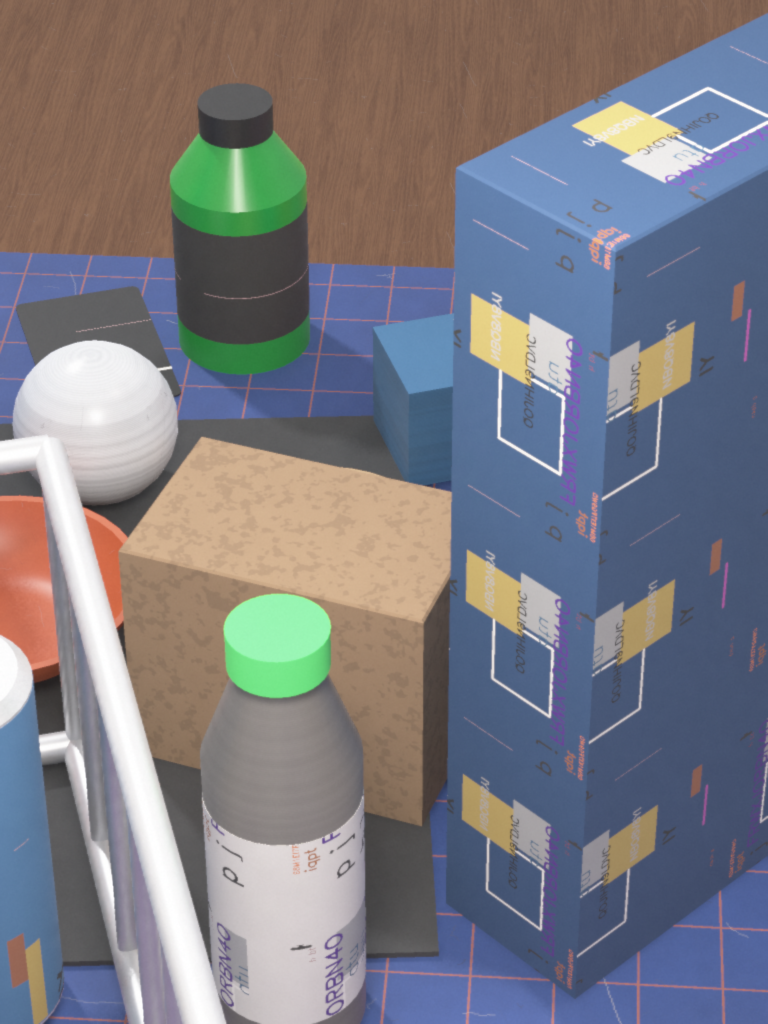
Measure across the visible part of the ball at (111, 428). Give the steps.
Real span ~ 6.2 cm
Opposite edges: (41, 360), (158, 474)
Apparent span = sqrt((158 - 41)**2 + (474 - 360)**2) = 163 px
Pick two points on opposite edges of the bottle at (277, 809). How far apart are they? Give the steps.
Real span ~ 4.7 cm
Opposite edges: (203, 810), (363, 808)
Apparent span = sqrt((363 - 203)**2 + (810 - 808)**2) = 160 px
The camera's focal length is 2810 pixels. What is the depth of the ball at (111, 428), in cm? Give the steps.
Depth = focal length * real span / apparent span = 2810 * 6.2 / 163 = 106.9 cm
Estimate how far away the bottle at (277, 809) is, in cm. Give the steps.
Depth = focal length * real span / apparent span = 2810 * 4.7 / 160 = 82.5 cm
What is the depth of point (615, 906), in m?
0.88
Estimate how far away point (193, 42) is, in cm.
317.4
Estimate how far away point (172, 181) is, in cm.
113.7
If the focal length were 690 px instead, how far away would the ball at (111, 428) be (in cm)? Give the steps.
Depth = focal length * real span / apparent span = 690 * 6.2 / 163 = 26.2 cm
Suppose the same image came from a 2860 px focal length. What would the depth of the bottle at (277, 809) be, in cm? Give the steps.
Depth = focal length * real span / apparent span = 2860 * 4.7 / 160 = 84.0 cm
